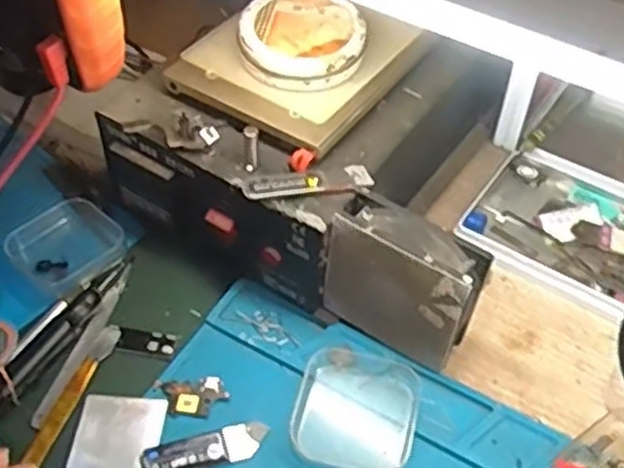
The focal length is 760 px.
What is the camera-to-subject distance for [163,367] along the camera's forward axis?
42.9 centimetres

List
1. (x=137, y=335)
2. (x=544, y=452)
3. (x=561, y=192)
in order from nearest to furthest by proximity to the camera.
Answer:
(x=544, y=452) < (x=137, y=335) < (x=561, y=192)

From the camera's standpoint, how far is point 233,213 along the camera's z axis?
425 mm

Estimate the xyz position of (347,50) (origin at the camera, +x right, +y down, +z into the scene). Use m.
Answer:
(0.020, -0.105, 0.431)

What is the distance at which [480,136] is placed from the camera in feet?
1.826

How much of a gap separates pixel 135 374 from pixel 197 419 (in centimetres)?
4.8

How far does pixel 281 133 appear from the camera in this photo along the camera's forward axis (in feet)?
1.348

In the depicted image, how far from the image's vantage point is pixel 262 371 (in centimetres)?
42.6

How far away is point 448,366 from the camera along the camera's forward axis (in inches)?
17.14

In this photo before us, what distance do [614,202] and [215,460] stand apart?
31.7 cm

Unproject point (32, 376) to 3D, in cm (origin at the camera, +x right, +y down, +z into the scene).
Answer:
(-15.5, 7.9, 41.2)

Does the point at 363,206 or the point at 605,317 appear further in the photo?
the point at 605,317

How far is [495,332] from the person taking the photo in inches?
18.01

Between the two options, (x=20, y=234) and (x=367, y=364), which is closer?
(x=367, y=364)

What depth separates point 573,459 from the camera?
1.293 ft

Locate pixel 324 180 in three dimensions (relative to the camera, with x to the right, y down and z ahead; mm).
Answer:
(7, -29, 409)

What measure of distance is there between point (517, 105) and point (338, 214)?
0.200 metres

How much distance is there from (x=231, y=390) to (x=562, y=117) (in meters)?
0.322

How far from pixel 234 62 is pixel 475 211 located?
0.183 meters

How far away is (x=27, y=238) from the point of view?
1.565ft

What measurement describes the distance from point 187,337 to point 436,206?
0.628 ft

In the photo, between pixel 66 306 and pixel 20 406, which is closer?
pixel 20 406

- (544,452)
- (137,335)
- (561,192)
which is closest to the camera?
(544,452)
